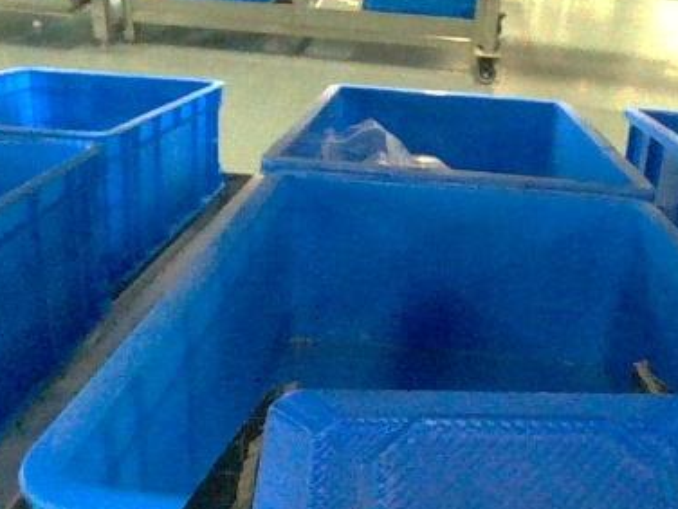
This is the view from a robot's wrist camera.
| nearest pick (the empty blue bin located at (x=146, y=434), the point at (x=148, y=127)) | empty blue bin located at (x=146, y=434) |
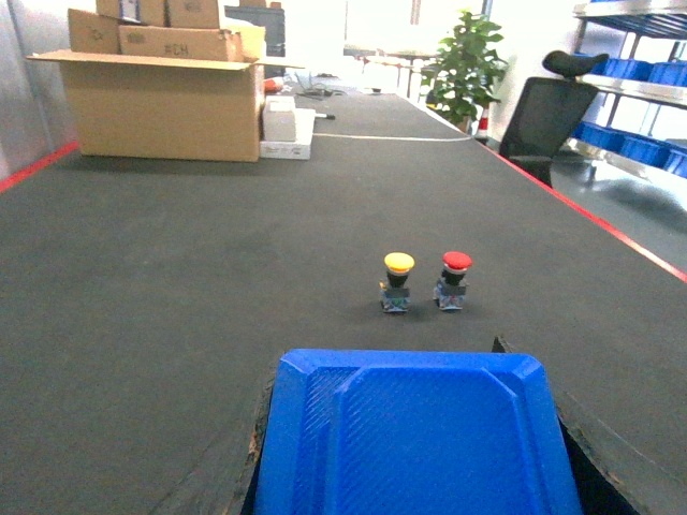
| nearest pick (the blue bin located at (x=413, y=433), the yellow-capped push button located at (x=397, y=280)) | blue bin |
